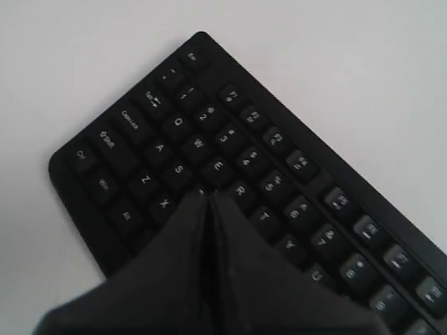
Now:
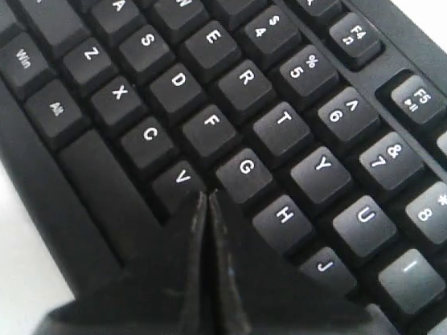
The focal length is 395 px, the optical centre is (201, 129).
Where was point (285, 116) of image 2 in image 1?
[265, 215]
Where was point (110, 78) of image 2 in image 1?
[157, 195]
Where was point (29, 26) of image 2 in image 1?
[106, 164]
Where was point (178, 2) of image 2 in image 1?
[196, 146]
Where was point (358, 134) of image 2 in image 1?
[308, 225]
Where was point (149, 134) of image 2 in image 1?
hidden
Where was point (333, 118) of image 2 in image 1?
[293, 215]
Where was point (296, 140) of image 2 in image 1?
[272, 230]
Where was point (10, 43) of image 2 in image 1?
[94, 174]
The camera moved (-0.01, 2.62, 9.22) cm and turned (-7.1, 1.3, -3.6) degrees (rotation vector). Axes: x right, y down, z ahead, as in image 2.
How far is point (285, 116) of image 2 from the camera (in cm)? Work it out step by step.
Same point in image 1: (265, 215)
Lens distortion: small
Without the rotation = (265, 215) rotated by (7.1, -1.3, 3.6) degrees = (251, 168)
Parallax in y = 168 - 116 = 52 px
Pixels from centre = 168 - 129 = 39 px
Depth = (focal length * move down - pixels from centre * move ahead) / parallax = (395 * 2.62 - 39 * 9.22) / 52 = (1034.9 - 359.58) / 52 = 675.32 / 52 = 13.0 cm
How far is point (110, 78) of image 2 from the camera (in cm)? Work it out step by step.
Same point in image 1: (157, 195)
Lens distortion: small
Without the rotation = (157, 195) rotated by (7.1, -1.3, 3.6) degrees = (146, 142)
Parallax in y = 142 - 78 = 64 px
Pixels from centre = 142 - 129 = 13 px
Depth = (focal length * move down - pixels from centre * move ahead) / parallax = (395 * 2.62 - 13 * 9.22) / 64 = (1034.9 - 119.86) / 64 = 915.04 / 64 = 14.3 cm
